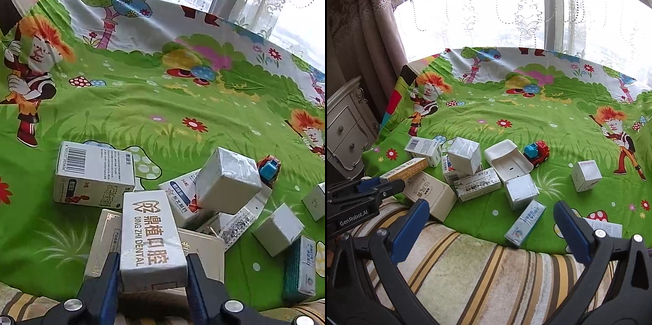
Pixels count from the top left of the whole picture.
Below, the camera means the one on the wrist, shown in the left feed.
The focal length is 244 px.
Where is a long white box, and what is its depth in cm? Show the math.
Location: (151, 238)
Edge pixels: (121, 242), (180, 239)
Size in pixels = sqrt((180 - 121)**2 + (242 - 239)**2) = 59 px
True size ~ 3.0 cm
Distance from the camera = focal length * true size / size in pixels = 244 * 3.0 / 59 = 12.4 cm
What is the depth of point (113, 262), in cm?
10.9
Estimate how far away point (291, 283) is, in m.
0.213
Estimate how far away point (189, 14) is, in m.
0.467
